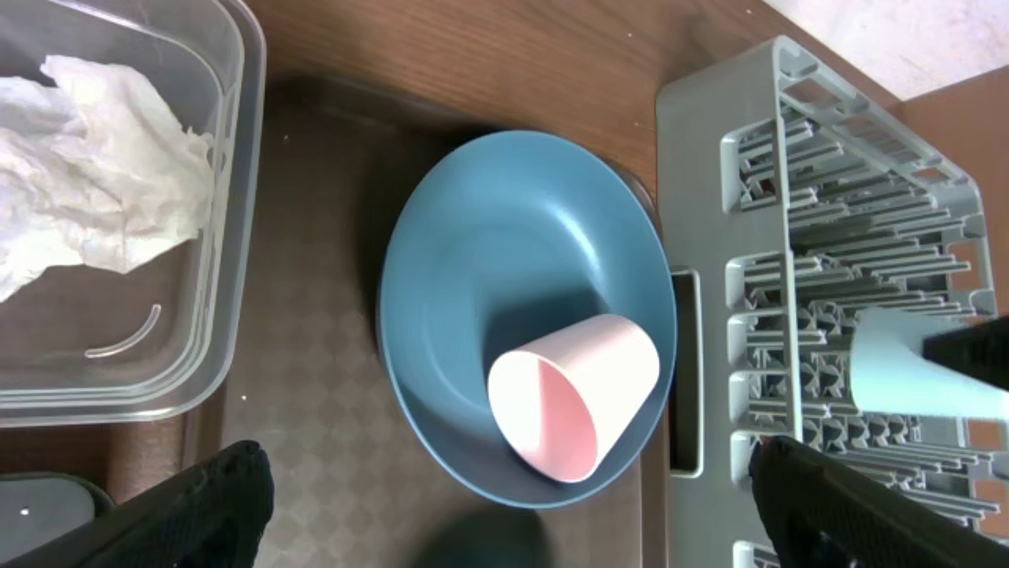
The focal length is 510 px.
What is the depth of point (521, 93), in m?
0.350
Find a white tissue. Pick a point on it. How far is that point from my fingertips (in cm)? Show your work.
Where the fingertips would meet: at (503, 466), depth ≈ 9.5 cm
White tissue: at (106, 174), depth ≈ 16.2 cm
Forward = object depth − fingertip depth = 16.2 − 9.5 = 6.7 cm
Right of the fingertips ≈ -12.8 cm
Down from the fingertips ≈ -6.9 cm
Straight-line distance = √(forward² + right² + down²) = √(6.7² + (-12.8)² + (-6.9)²) = 16.0 cm
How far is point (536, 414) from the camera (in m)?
0.299
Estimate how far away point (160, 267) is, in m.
0.217
